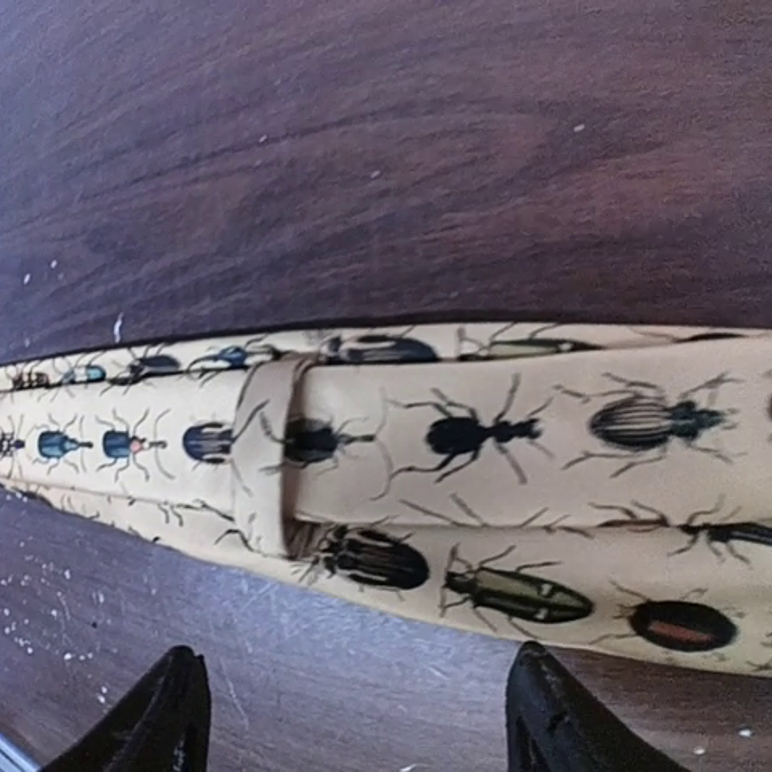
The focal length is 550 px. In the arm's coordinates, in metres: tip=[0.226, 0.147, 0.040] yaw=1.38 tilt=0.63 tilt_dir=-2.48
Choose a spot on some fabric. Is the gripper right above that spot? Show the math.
Fabric: at (629, 491)
Going straight down, the gripper lands at: (405, 625)
Offset right in the picture ≈ 0.046 m
Offset up in the picture ≈ 0.033 m
Picture right, in the arm's axes = (cos(yaw), sin(yaw)) = (cos(1.38), sin(1.38)) = (0.190, 0.982)
Picture up, in the arm's axes = (-sin(yaw), cos(yaw)) = (-0.982, 0.190)
Move = offset right × picture right + offset up × picture up = 0.046 × (0.190, 0.982) + 0.033 × (-0.982, 0.190) = (-0.024, 0.051) m
Goal = tip + move = (0.226, 0.147) + (-0.024, 0.051) = (0.202, 0.198) m
Distance to move = √((-0.024)² + 0.051²) = 0.056 m
Lined up (within 0.02 m)? 0.056 ≥ 0.02, so no
